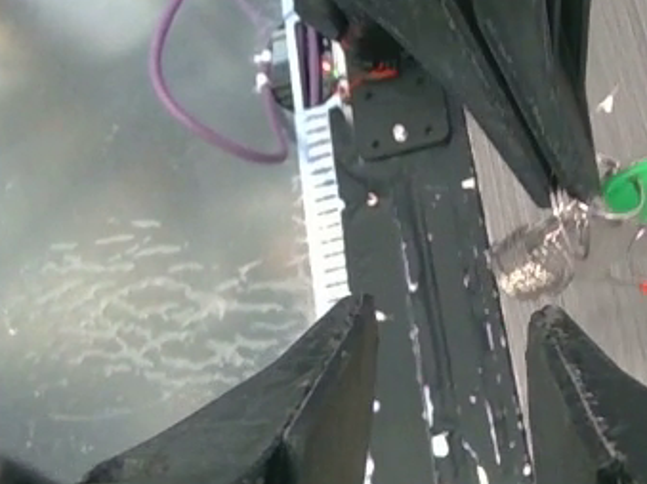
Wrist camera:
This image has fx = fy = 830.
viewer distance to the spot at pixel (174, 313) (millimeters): 635
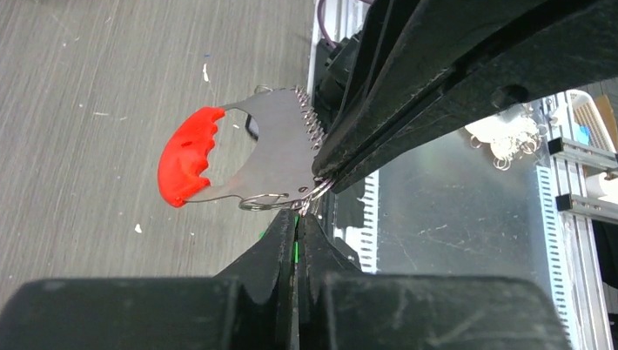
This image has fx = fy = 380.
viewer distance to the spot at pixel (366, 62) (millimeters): 153
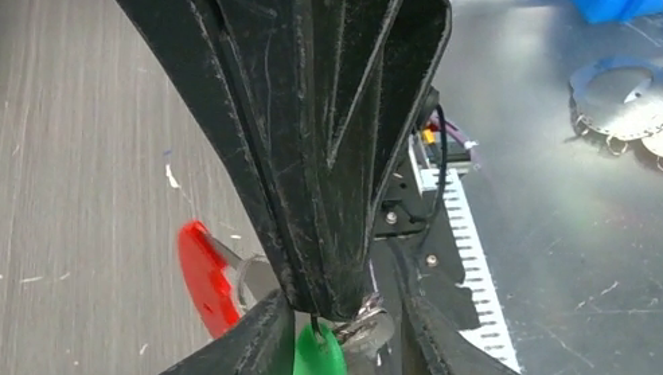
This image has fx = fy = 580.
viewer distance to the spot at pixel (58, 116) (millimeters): 583
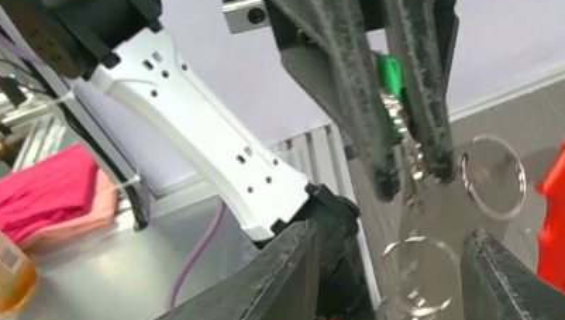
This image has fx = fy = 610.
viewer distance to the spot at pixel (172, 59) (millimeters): 523
